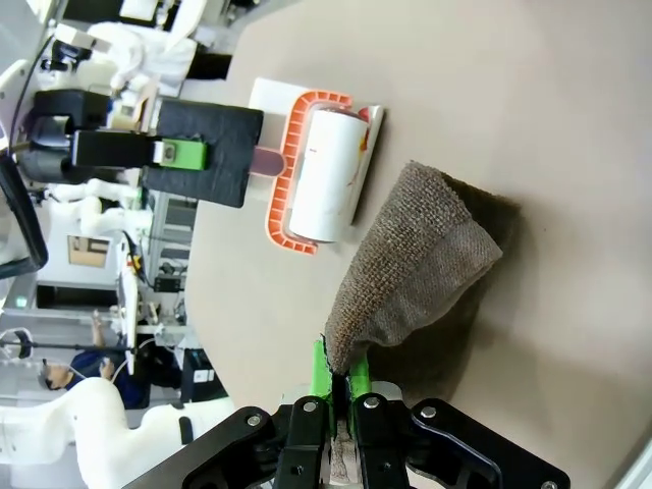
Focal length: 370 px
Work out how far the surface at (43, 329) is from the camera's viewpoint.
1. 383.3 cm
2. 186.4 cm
1. 383.3 cm

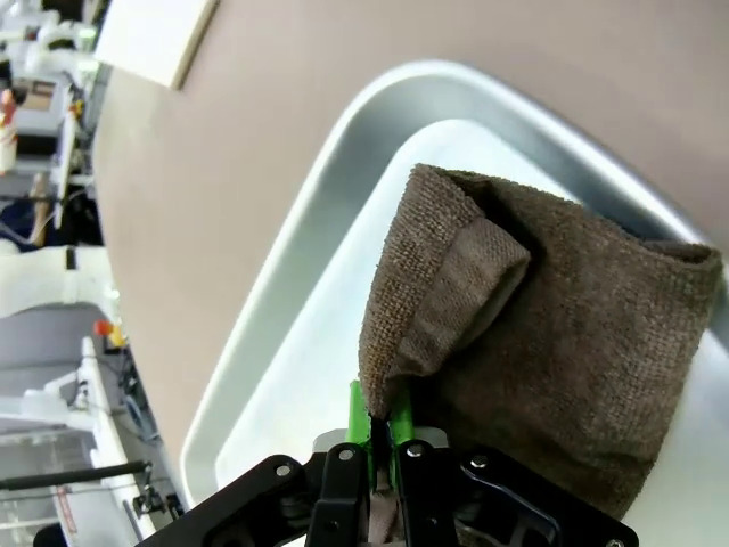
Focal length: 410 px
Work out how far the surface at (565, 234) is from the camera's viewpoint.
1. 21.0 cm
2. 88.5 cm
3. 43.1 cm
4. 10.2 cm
4. 10.2 cm

